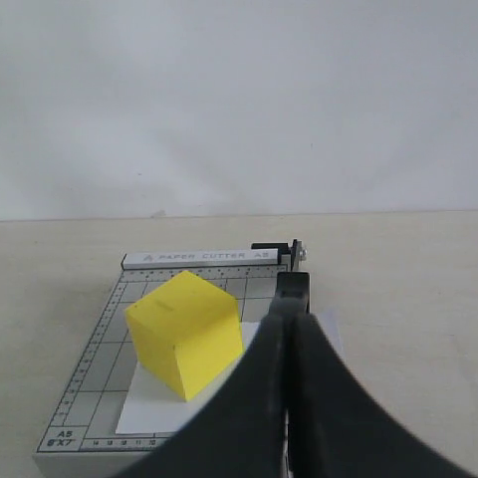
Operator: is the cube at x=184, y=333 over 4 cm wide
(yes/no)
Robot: yes
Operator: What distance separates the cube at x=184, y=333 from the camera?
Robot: 35.2 cm.
